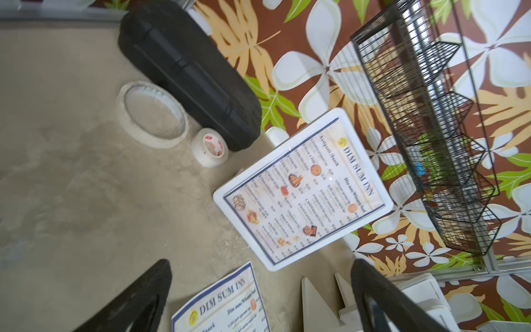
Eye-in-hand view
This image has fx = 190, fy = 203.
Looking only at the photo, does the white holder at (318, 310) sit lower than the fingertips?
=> Yes.
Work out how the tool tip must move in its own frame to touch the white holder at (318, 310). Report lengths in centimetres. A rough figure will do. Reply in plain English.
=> The displacement from the fingertips to the white holder at (318, 310) in the end-effector frame is 11cm to the right, 34cm down and 15cm forward.
